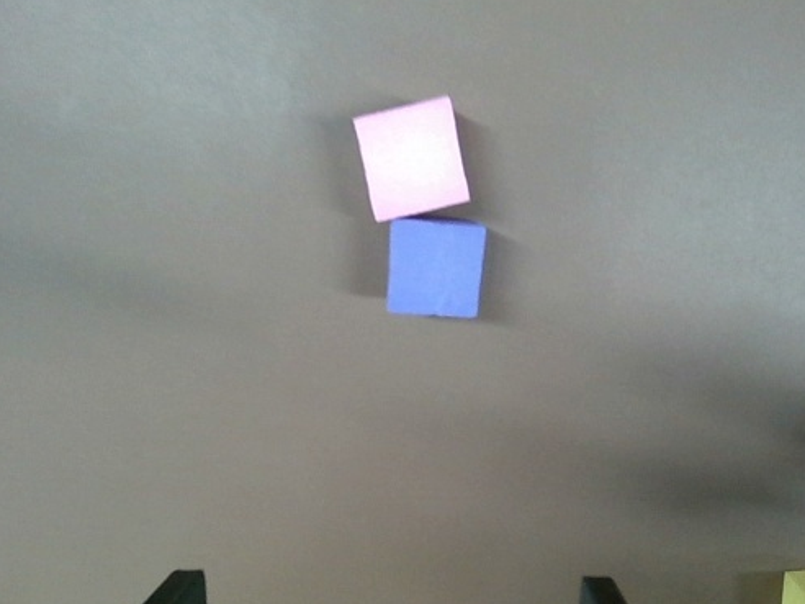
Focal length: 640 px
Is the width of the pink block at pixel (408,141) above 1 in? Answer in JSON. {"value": true}
